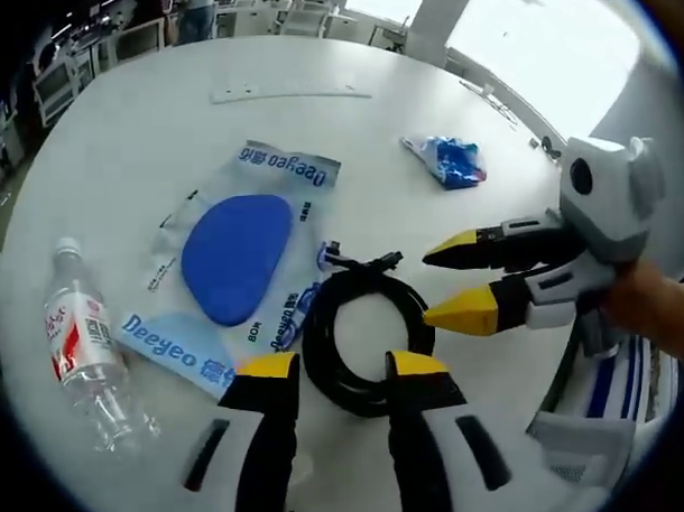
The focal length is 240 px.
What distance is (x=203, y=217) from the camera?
0.160 meters

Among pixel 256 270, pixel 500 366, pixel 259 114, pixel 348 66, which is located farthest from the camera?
pixel 348 66

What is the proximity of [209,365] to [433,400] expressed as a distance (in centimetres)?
12.4

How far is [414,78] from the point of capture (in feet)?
1.899

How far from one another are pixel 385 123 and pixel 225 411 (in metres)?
0.393

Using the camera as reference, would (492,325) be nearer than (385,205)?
Yes

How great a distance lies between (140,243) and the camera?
143 millimetres

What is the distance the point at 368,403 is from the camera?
13.5cm

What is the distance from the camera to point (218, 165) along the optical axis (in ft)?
0.662

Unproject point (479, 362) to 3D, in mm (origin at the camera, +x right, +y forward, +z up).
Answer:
(129, 179, -102)

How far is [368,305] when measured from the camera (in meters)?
0.178

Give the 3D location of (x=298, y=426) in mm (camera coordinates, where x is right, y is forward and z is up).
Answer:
(-28, 123, -111)

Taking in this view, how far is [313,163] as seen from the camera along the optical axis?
204mm

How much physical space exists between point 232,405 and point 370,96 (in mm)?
485

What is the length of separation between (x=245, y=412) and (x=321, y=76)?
20.65 inches

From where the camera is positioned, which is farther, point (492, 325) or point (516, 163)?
point (516, 163)

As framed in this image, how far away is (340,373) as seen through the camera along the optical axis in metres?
0.141

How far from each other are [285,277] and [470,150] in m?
0.354

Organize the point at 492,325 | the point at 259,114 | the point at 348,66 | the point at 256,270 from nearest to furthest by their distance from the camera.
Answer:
the point at 492,325 < the point at 256,270 < the point at 259,114 < the point at 348,66

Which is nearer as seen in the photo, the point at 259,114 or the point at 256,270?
the point at 256,270

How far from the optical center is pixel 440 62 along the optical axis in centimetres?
106.2

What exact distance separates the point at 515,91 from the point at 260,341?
2.593 meters

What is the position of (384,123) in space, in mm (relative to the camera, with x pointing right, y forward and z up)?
(67, 329, 210)
